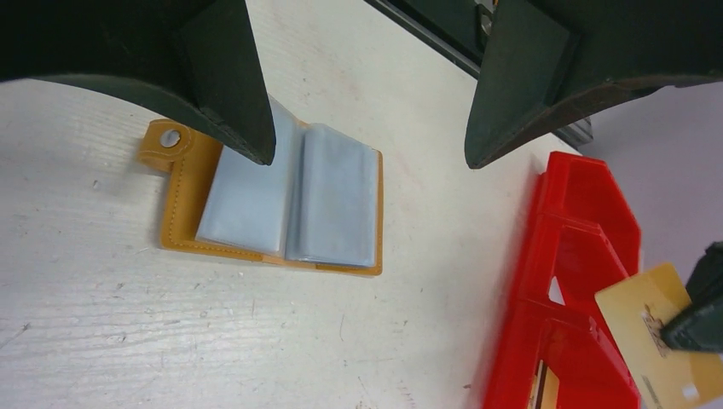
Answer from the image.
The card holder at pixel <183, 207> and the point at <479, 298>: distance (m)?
The actual distance between the card holder at pixel <183, 207> and the point at <479, 298> is close to 0.295 meters.
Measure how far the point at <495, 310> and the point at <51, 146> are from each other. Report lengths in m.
The segment joining the point at <495, 310> and the point at <51, 146> has a length of 0.389 meters.
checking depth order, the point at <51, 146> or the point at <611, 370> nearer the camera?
Between the point at <51, 146> and the point at <611, 370>, the one that comes first in depth is the point at <51, 146>.
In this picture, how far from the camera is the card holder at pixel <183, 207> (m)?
The card holder at pixel <183, 207> lies at roughly 0.199 meters from the camera.
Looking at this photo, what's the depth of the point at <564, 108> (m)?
Judging by eye, the point at <564, 108> is 0.085 meters from the camera.
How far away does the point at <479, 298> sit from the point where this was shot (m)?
In camera coordinates, the point at <479, 298> has a depth of 0.377 meters.
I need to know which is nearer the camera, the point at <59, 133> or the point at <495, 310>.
Between the point at <59, 133> and the point at <495, 310>, the one closer to the camera is the point at <59, 133>.
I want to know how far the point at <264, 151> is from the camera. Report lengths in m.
The point at <264, 151> has a depth from the camera of 0.134 meters.
